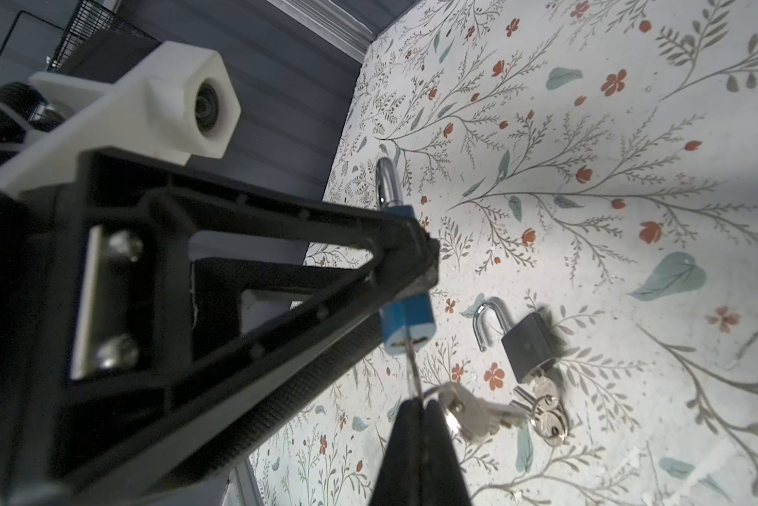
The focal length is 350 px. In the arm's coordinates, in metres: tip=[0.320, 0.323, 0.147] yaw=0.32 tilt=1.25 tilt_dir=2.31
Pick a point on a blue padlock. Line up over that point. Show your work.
Blue padlock: pixel (406, 316)
Where the gripper would land: (418, 420)
Error right in the picture ≈ 0.010 m, ignoring height (the point only appears left of the landing spot because of the viewpoint)
Error up in the picture ≈ 0.021 m
Picture right, in the arm's axes = (cos(yaw), sin(yaw)) = (cos(0.32), sin(0.32)) = (0.949, 0.315)
Picture up, in the arm's axes = (-sin(yaw), cos(yaw)) = (-0.315, 0.949)
Move = error right · picture right + error up · picture up = 0.010 · (0.949, 0.315) + 0.021 · (-0.315, 0.949) = (0.003, 0.023) m
New position = tip + move = (0.320, 0.323) + (0.003, 0.023) = (0.323, 0.346) m
Distance to move = √(0.003² + 0.023²) = 0.023 m
Lined up before moving (within 0.02 m)? 0.023 ≥ 0.02, so no
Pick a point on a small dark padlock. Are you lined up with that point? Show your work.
Small dark padlock: pixel (527, 346)
Where the gripper would land: (418, 420)
Error right in the picture ≈ -0.041 m, ignoring height (the point only appears right of the landing spot because of the viewpoint)
Error up in the picture ≈ 0.046 m
Picture right, in the arm's axes = (cos(yaw), sin(yaw)) = (cos(0.32), sin(0.32)) = (0.949, 0.315)
Picture up, in the arm's axes = (-sin(yaw), cos(yaw)) = (-0.315, 0.949)
Move = error right · picture right + error up · picture up = -0.041 · (0.949, 0.315) + 0.046 · (-0.315, 0.949) = (-0.053, 0.031) m
New position = tip + move = (0.320, 0.323) + (-0.053, 0.031) = (0.267, 0.354) m
Distance to move = √((-0.053)² + 0.031²) = 0.061 m
Lined up (within 0.02 m)? 0.061 ≥ 0.02, so no
